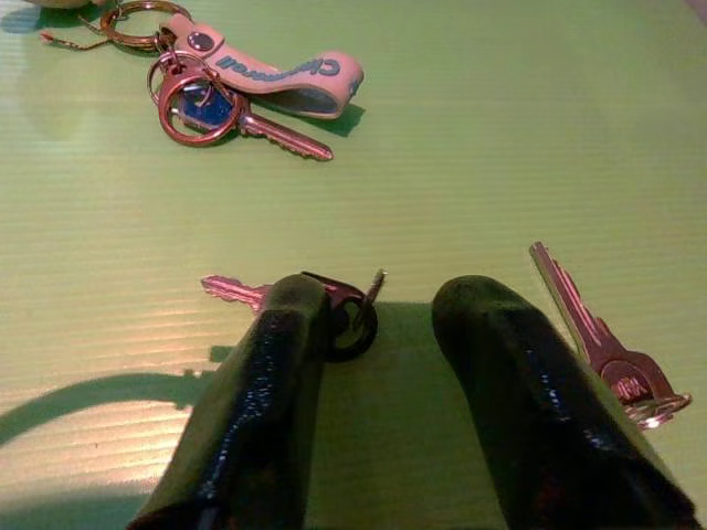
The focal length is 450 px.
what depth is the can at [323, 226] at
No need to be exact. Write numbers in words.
Can not visible

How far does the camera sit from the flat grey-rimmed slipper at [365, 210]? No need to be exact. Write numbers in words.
No flat grey-rimmed slipper visible

